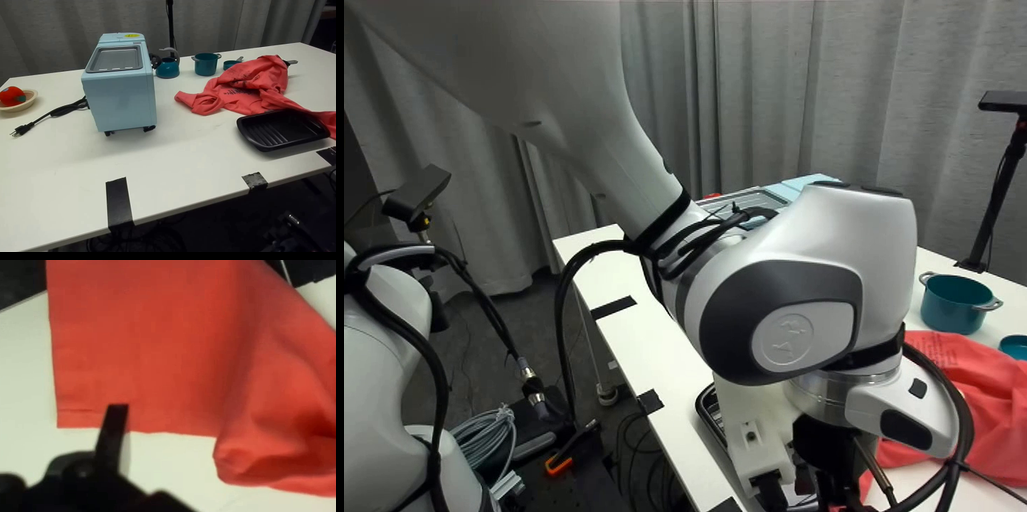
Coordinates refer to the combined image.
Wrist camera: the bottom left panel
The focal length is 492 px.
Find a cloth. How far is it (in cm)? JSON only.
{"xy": [141, 335], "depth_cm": 27.3}
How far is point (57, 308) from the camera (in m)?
0.279
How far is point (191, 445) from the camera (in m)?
0.291
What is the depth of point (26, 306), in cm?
28.6
